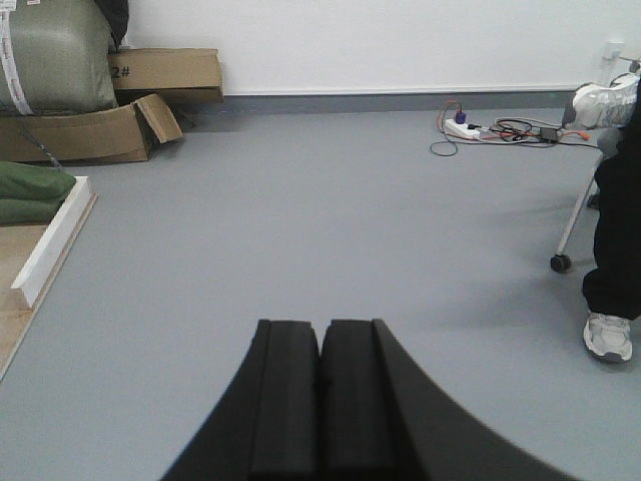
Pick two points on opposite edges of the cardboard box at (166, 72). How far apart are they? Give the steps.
Physical size ~ 24.8 cm
Endpoints: (166, 49), (166, 100)
Apparent size = 100 - 49 = 51 px
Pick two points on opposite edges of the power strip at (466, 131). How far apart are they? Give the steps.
Physical size ~ 19.4 cm
Endpoints: (444, 124), (479, 135)
Apparent size = sqrt((479 - 444)**2 + (135 - 124)**2) = 37 px
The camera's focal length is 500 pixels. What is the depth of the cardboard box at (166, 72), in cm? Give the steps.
Depth = focal length * physical size / apparent size = 500 * 24.8 / 51 = 243.1 cm
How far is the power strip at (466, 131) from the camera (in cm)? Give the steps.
Depth = focal length * physical size / apparent size = 500 * 19.4 / 37 = 262.2 cm
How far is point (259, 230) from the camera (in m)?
1.797
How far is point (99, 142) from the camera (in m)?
2.132
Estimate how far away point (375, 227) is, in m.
1.829
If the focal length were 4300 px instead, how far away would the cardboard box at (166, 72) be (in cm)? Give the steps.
Depth = focal length * physical size / apparent size = 4300 * 24.8 / 51 = 2091.0 cm
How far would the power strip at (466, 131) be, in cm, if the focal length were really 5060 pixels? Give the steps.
Depth = focal length * physical size / apparent size = 5060 * 19.4 / 37 = 2653.1 cm
